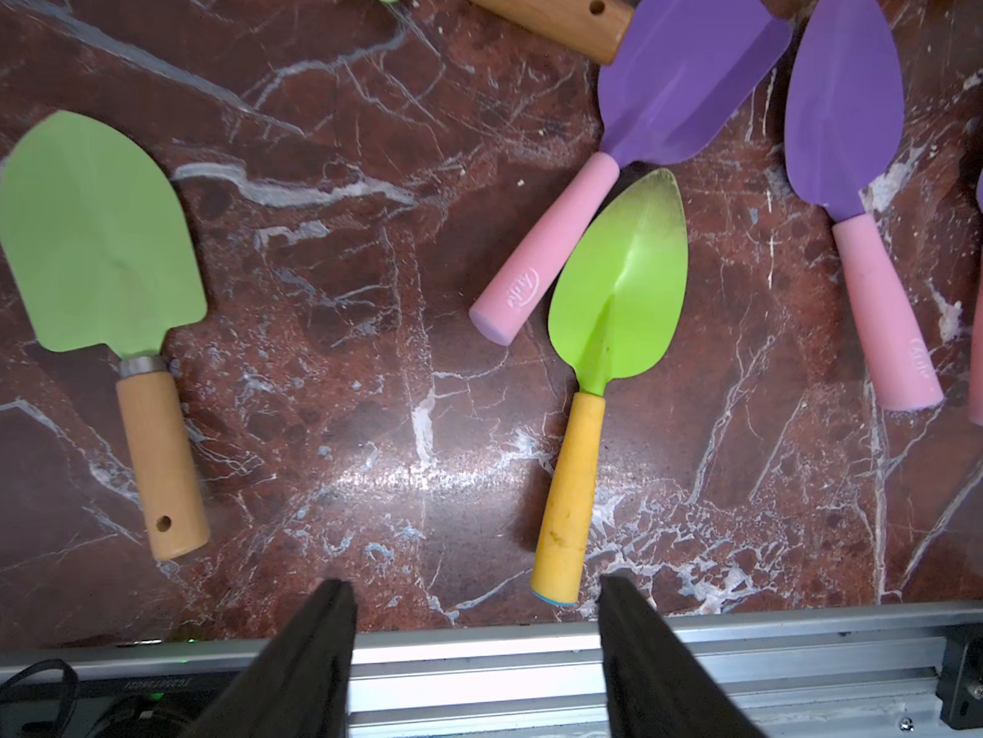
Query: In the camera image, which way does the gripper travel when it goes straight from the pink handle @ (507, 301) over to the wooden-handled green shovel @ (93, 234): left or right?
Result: left
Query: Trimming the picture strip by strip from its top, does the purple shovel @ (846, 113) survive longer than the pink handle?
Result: no
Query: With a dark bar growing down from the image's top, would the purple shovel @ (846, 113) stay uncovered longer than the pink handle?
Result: no
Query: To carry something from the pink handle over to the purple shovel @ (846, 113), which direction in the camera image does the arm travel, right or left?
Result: right
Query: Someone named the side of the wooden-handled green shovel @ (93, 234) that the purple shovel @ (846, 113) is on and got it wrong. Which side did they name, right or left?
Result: left
